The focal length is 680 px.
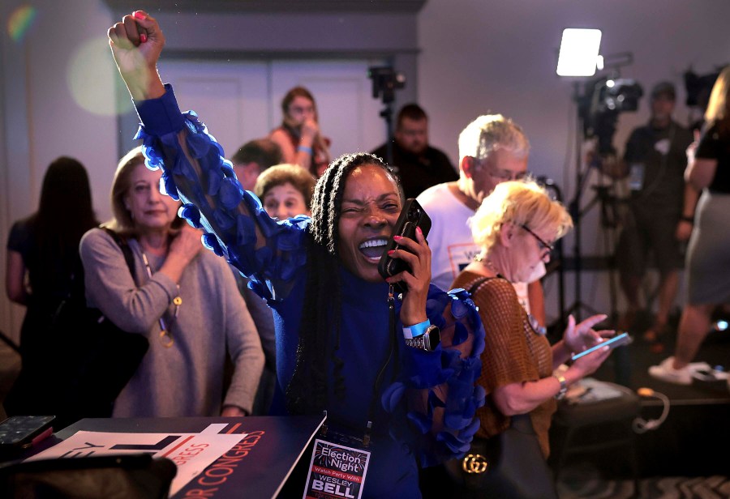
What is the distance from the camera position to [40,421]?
0.97 metres

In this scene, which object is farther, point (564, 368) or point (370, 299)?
point (564, 368)

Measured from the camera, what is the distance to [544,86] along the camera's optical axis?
5.74 meters

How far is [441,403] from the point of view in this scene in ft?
4.07

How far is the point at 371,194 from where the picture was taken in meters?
1.29

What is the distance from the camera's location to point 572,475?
3291 millimetres

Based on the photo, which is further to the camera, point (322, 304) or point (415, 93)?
point (415, 93)

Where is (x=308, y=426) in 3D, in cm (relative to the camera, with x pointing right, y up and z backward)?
(-8, -26, -99)

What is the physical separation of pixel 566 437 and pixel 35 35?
4.01m

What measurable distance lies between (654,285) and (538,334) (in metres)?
4.45

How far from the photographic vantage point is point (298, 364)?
126 cm

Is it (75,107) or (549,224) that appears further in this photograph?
(75,107)

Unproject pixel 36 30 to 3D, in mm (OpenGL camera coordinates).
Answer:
(-2127, 1419, -4387)

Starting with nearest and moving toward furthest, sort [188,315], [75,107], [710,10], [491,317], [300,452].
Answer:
[300,452] → [491,317] → [188,315] → [75,107] → [710,10]

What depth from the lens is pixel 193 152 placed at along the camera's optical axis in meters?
1.24

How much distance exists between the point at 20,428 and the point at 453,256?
1564 millimetres

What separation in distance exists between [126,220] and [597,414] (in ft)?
6.63

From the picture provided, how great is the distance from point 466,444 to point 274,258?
50 centimetres

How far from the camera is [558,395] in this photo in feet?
6.04

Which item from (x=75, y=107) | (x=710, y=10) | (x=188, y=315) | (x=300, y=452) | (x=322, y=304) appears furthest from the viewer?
(x=710, y=10)

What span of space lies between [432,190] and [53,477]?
1.90m

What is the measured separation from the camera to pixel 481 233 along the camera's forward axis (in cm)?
192

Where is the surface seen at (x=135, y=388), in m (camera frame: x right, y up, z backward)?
(-0.62, -0.38, -1.84)
